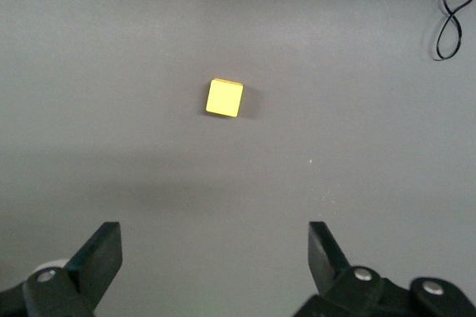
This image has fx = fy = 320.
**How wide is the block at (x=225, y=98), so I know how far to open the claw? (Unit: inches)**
2.1

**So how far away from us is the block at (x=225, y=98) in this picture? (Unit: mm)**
502

